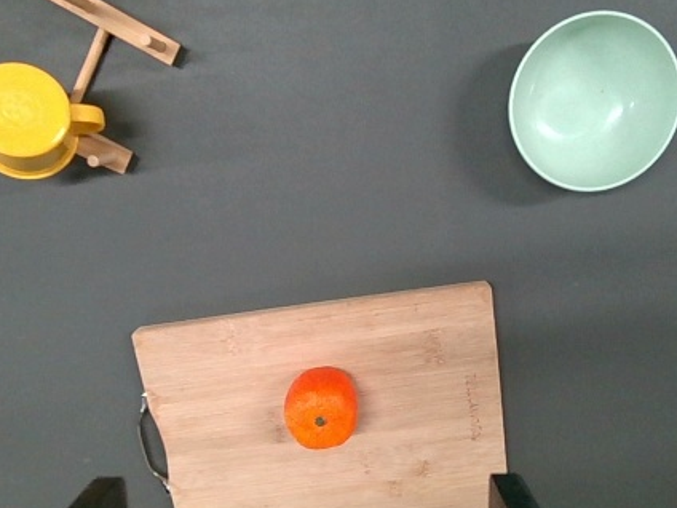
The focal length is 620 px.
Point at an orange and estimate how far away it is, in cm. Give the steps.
Location: (321, 401)
Opposite edges: (320, 368), (320, 448)
Size in the image = 448 − 368 = 80 px
Actual size ≈ 6.9 cm
Distance = focal length × actual size / size in the image = 620 × 6.9 / 80 = 53.5 cm
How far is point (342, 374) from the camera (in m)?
0.561
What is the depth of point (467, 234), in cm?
55.7
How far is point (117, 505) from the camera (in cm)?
14.5
